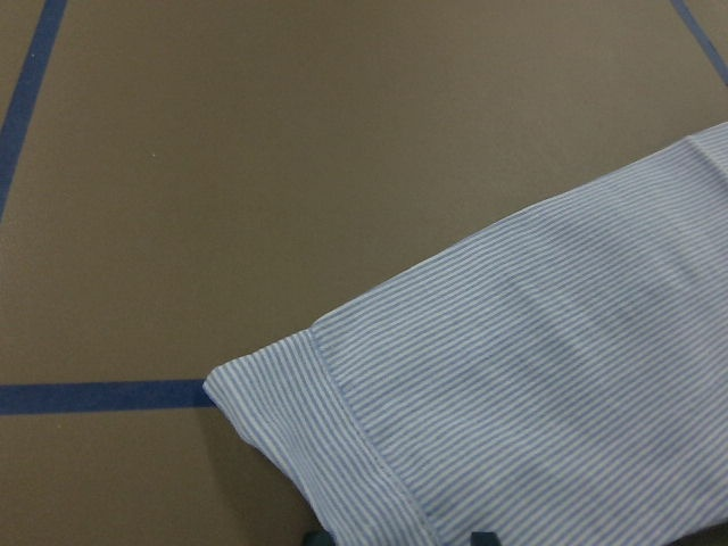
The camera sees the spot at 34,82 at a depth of 235 millimetres.
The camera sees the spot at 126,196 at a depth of 213 millimetres.
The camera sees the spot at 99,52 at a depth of 251 millimetres.
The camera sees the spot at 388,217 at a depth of 231 millimetres.
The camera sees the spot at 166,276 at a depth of 199 millimetres.
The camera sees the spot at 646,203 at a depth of 262 millimetres.
